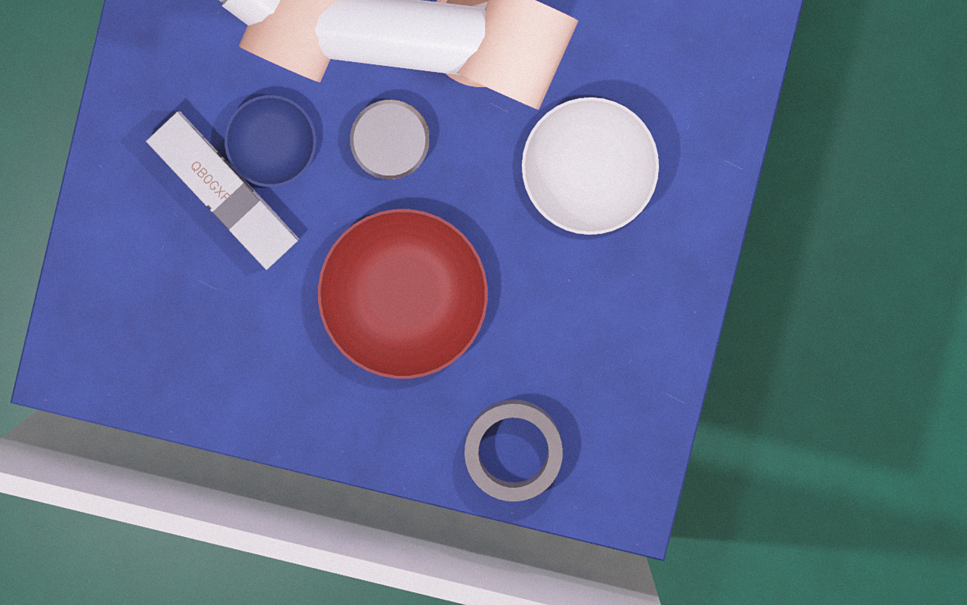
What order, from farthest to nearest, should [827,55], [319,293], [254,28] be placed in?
1. [827,55]
2. [319,293]
3. [254,28]

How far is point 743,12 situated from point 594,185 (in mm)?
246

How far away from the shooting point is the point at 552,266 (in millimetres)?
3670

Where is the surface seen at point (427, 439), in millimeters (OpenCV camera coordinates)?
(-61, 149, 3684)

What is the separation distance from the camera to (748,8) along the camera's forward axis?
3650 mm

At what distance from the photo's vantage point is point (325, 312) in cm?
363.9

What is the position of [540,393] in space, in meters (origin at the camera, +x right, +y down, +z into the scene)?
(0.062, 0.099, 3.680)

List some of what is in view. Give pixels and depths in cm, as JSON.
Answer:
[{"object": "bowl", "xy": [590, 165], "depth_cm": 365.8}]

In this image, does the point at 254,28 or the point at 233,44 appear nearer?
the point at 254,28

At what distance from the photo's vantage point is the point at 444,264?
3664mm

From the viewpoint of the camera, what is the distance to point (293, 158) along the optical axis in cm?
365.7

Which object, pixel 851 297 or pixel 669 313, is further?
pixel 851 297

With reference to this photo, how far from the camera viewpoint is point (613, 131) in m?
3.65

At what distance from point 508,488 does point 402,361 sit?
0.18 meters

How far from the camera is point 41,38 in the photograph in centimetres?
437.8

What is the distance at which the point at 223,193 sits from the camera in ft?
11.89

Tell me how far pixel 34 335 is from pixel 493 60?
682 millimetres

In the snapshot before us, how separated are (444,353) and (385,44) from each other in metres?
0.45
